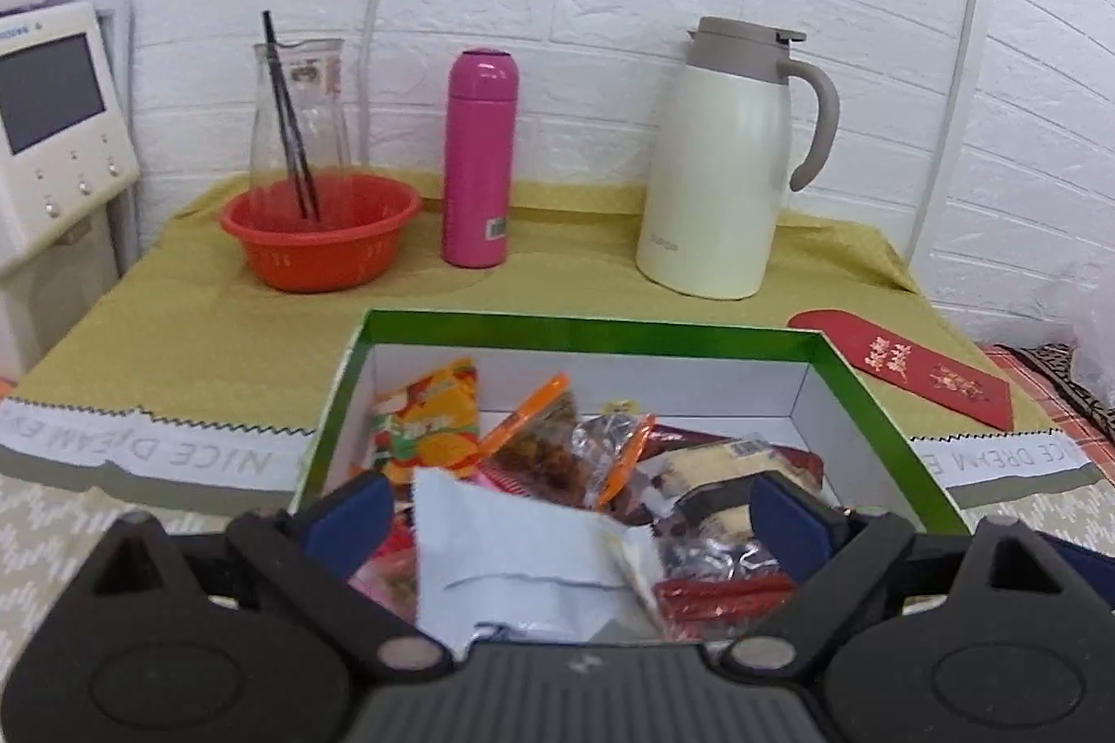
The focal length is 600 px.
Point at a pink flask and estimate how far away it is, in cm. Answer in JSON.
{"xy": [483, 76], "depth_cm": 47.9}
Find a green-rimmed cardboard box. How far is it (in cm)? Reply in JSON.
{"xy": [783, 386], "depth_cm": 38.4}
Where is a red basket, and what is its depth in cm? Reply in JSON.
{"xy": [298, 263], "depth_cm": 44.4}
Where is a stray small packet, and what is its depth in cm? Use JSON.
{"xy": [424, 423], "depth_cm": 31.1}
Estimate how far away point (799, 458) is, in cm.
30.8
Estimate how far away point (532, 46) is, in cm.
54.9
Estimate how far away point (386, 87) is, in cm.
54.9
